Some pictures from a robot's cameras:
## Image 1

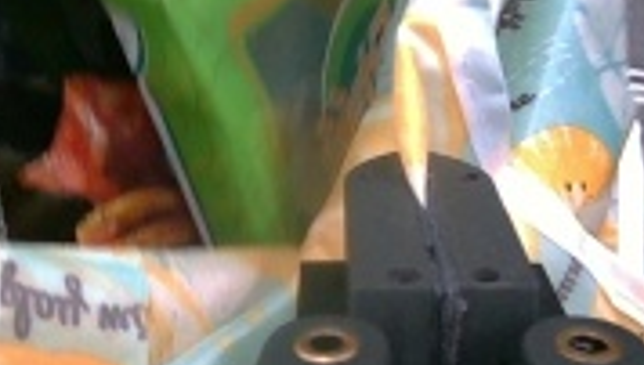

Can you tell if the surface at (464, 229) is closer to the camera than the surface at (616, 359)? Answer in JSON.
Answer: {"estimate": false}
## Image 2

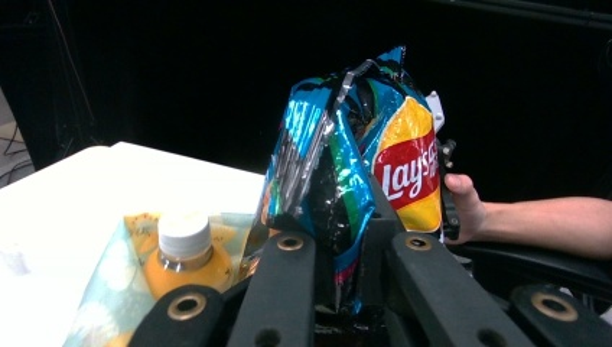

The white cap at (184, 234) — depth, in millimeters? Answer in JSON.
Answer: {"estimate_mm": 184}
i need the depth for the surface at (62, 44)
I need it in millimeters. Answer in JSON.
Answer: {"estimate_mm": 1145}
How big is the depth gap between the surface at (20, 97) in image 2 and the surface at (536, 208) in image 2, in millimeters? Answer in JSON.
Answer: {"estimate_mm": 736}
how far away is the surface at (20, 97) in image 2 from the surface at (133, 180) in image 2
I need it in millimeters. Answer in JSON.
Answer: {"estimate_mm": 1019}
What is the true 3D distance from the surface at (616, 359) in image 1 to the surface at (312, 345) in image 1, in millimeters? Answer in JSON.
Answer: {"estimate_mm": 27}
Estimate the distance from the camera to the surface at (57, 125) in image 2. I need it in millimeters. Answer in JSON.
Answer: {"estimate_mm": 1268}
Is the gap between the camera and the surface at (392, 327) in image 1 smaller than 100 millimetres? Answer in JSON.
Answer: {"estimate": true}
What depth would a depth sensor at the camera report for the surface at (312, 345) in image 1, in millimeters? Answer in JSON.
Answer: {"estimate_mm": 74}
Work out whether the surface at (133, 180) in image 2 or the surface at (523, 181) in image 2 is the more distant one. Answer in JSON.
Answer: {"estimate": "surface at (523, 181) in image 2"}
